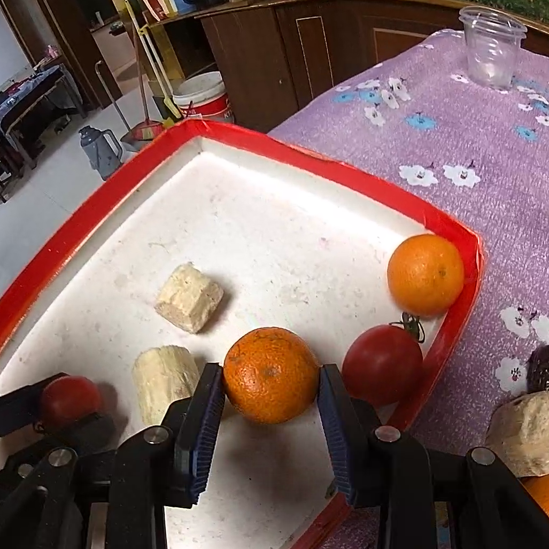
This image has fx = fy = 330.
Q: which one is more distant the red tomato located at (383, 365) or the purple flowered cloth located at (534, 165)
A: The purple flowered cloth
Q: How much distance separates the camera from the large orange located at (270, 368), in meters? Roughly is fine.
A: 0.11 m
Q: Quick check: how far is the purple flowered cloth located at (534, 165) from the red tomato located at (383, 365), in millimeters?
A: 213 mm
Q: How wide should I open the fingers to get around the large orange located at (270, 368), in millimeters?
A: 33 mm
